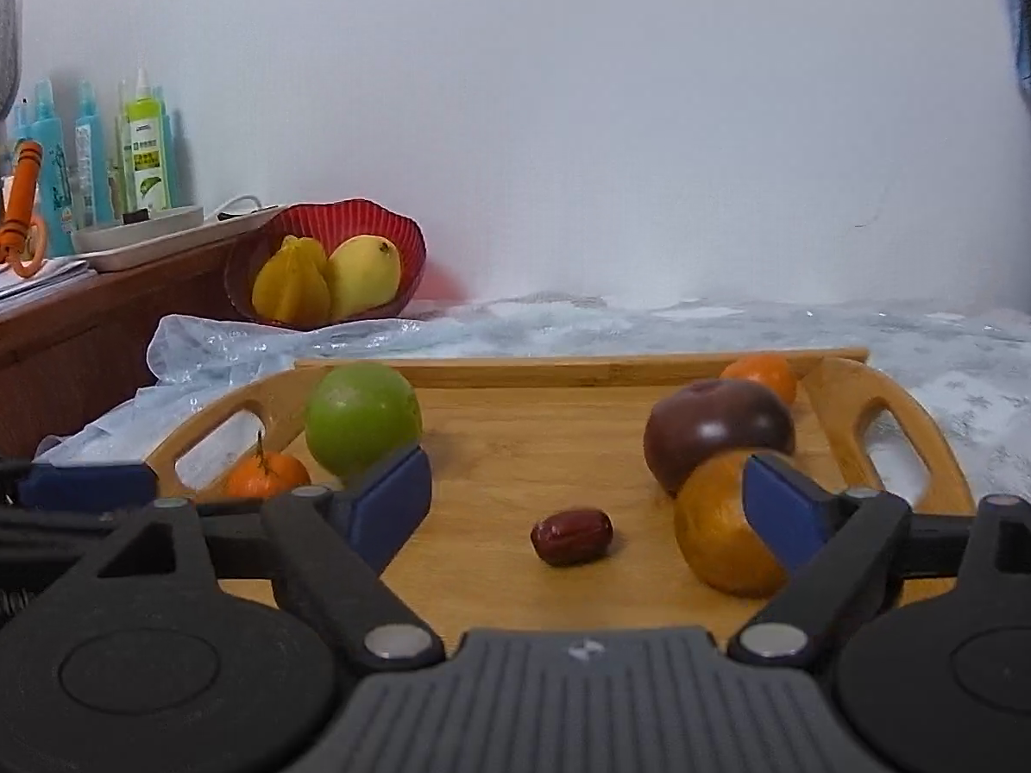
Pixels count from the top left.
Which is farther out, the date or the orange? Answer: date
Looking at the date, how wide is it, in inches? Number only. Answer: 1.2
